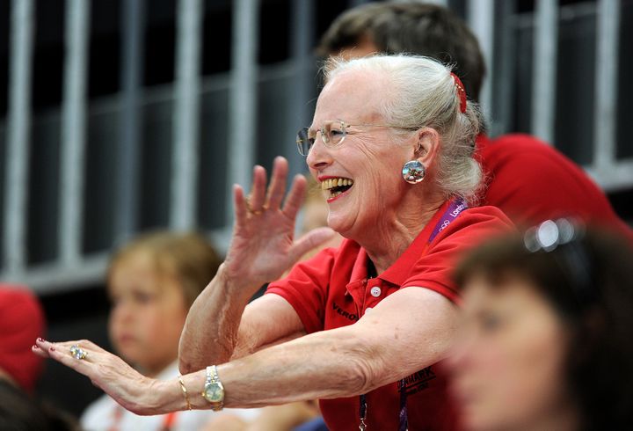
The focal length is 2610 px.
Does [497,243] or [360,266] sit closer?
[497,243]

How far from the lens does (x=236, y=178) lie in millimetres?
12000

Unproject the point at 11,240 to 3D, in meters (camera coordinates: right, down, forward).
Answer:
(-1.52, 0.13, 13.04)

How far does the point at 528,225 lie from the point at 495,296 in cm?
40

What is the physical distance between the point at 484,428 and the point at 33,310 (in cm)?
602

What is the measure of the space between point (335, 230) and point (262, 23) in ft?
22.6

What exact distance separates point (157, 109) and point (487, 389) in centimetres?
940

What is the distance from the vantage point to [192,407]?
15.7ft

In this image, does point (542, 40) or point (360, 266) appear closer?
point (360, 266)

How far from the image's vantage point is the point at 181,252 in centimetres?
881

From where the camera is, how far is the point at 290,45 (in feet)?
40.1

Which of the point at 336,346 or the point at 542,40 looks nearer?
the point at 336,346

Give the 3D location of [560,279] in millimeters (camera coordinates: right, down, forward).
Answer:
(321, 84, 3439)

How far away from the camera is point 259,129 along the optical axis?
12.3 metres

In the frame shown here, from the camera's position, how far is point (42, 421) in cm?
777

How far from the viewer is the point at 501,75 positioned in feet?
34.4

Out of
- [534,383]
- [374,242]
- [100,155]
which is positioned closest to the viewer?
[534,383]

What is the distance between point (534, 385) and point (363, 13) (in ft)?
14.2

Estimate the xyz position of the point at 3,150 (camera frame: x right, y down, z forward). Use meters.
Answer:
(-1.62, -0.33, 13.47)

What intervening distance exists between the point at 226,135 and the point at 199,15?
0.59 metres

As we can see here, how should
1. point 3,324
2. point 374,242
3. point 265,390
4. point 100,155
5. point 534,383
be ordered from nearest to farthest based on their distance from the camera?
point 534,383, point 265,390, point 374,242, point 3,324, point 100,155

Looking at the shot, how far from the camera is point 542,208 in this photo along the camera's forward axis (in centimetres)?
670

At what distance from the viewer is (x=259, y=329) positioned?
18.8 feet
